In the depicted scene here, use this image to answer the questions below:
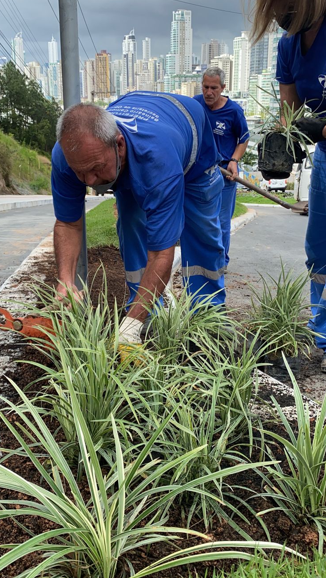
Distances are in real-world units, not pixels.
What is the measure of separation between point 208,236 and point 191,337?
1.04 metres

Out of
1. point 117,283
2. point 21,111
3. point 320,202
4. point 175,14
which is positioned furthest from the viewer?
point 175,14

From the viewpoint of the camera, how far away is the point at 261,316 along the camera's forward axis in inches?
123

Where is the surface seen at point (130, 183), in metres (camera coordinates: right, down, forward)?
(-0.16, -0.52, 2.68)

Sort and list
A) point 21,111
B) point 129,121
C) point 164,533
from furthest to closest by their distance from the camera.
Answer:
point 21,111, point 129,121, point 164,533

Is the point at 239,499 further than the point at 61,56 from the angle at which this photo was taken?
No

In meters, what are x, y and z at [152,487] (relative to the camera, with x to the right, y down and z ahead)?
(-0.03, 0.62, 1.74)

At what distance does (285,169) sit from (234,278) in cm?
227

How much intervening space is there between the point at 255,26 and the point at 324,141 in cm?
73

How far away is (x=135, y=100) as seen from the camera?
2895 millimetres

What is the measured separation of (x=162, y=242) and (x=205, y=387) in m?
0.66

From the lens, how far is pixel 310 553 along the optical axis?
1538mm

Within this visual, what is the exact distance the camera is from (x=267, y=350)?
3009 mm

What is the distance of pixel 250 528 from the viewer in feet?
5.31

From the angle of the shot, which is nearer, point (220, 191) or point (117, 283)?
point (220, 191)

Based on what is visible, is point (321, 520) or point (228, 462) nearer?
point (321, 520)

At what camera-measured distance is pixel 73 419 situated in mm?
1838

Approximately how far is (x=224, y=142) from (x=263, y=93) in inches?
78.4

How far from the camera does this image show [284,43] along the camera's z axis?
3030mm

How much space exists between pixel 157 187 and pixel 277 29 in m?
1.26

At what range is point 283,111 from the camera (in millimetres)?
3238

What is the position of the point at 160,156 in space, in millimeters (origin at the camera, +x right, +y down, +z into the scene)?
(-11, -602, 2458)

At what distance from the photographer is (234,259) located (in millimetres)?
6605
